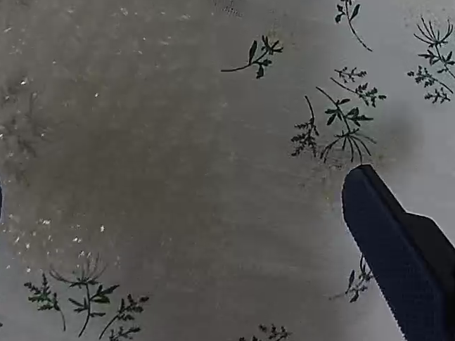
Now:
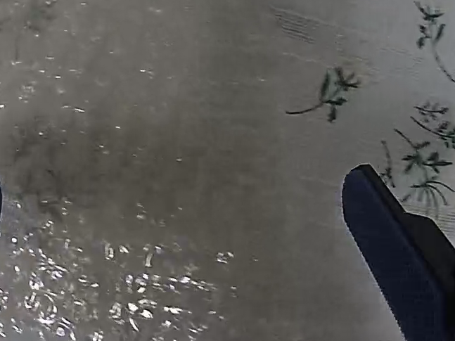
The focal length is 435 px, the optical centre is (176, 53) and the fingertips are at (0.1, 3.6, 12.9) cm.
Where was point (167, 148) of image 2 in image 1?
[123, 96]
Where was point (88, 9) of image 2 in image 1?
out of view
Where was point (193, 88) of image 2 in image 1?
[144, 49]
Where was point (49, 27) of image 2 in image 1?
[35, 3]
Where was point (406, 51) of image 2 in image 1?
[324, 25]
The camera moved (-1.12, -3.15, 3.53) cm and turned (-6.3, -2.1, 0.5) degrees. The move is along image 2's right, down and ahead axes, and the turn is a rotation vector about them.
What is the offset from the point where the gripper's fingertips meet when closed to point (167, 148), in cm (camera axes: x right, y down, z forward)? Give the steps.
Match in image 1: (123, 96)
Lens distortion: small
Without the rotation = (123, 96) rotated by (6.3, 2.1, -0.5) degrees = (140, 48)
Disparity in y = 48 − 148 = -100 px
Pixels from centre = 48 − 53 = -5 px
Depth = (focal length × move down − pixels from centre × move ahead) ÷ disparity = (435 × (-3.15) − (-5) × 3.53) ÷ (-100) = (-1370.25 − (-17.65)) ÷ (-100) = -1352.6 ÷ (-100) = 13.5 cm
Right of the camera = (x − centre x) × depth ÷ focal length = (167 − 176) × 13.5 ÷ 435 = -0.3 cm
Down from the camera = (y − centre y) × depth ÷ focal length = (148 − 53) × 13.5 ÷ 435 = 2.9 cm
From the fingertips = (right, down, depth) − fingertips = (-0.3, 2.9, 13.5) − (0.1, 3.6, 12.9) = (-0.4, -0.7, 0.6) cm
Between the fingers? maybe
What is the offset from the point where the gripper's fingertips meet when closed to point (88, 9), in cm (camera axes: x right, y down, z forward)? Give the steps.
Match in image 1: out of view, so can't triangulate
Depth by eye ≈ 14.2 cm
Right of the camera = (x − centre x) × depth ÷ focal length = (88 − 176) × 14.2 ÷ 435 = -2.9 cm
Down from the camera = (y − centre y) × depth ÷ focal length = (9 − 53) × 14.2 ÷ 435 = -1.4 cm
From the fingertips = (right, down, depth) − fingertips = (-2.9, -1.4, 14.2) − (0.1, 3.6, 12.9) = (-3.0, -5.0, 1.3) cm
Between the fingers? no
